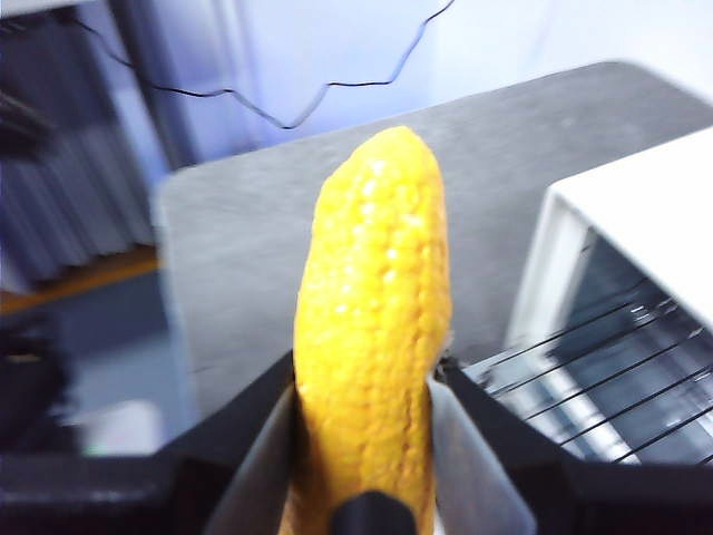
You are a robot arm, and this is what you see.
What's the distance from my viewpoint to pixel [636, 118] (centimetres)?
Approximately 70.9 cm.

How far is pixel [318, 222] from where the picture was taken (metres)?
Approximately 0.112 m.

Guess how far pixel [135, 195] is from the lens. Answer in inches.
Approximately 62.6 in.

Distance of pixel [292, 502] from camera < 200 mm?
Yes.

